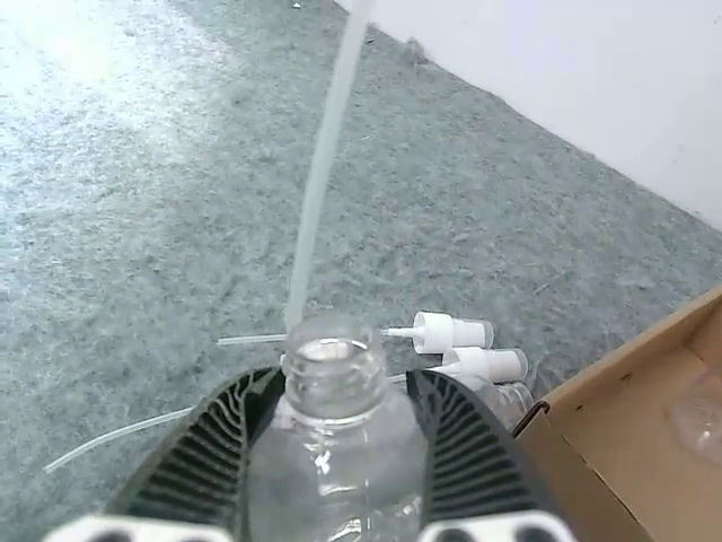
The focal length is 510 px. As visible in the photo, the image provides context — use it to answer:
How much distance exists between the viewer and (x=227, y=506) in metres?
0.083

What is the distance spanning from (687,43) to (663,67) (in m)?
0.024

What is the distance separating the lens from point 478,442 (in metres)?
0.096

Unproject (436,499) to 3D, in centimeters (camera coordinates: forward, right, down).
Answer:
(8.6, 1.1, 3.8)

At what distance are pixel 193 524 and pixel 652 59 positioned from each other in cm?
48.6

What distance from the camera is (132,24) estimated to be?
1.549ft

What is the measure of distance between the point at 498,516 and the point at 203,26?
0.518m

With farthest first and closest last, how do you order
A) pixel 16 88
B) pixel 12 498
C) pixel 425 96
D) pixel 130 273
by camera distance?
pixel 425 96
pixel 16 88
pixel 130 273
pixel 12 498

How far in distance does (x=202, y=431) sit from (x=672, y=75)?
0.473 metres

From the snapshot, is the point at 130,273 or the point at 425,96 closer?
the point at 130,273

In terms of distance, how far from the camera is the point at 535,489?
0.273 feet

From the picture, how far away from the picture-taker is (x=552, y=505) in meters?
0.080

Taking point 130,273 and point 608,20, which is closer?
point 130,273

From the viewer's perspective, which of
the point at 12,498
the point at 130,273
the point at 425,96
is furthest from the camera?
the point at 425,96

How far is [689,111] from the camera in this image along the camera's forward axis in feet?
1.412

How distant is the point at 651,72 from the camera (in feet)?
1.415

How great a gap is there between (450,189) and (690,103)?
21.6 centimetres

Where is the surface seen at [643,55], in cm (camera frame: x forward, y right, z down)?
(42.8, 22.9, -18.1)

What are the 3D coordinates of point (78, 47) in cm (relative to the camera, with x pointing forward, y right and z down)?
(43.7, -25.1, -19.2)

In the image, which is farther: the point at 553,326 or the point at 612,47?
the point at 612,47

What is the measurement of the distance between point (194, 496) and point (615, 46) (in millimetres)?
483

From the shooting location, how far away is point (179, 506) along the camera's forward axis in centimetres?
8.0

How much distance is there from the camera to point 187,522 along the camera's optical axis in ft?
0.257
